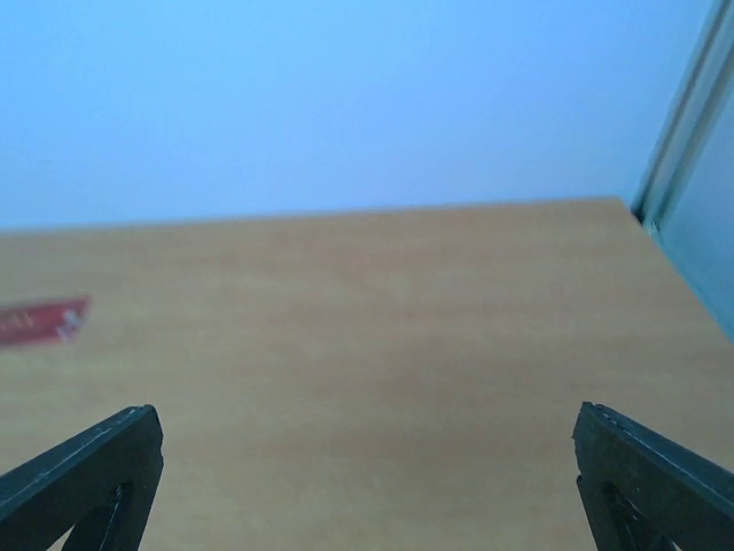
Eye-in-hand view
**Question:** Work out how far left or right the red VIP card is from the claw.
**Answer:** Left by 289mm.

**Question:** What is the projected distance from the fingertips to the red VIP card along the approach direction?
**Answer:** Approx. 275mm.

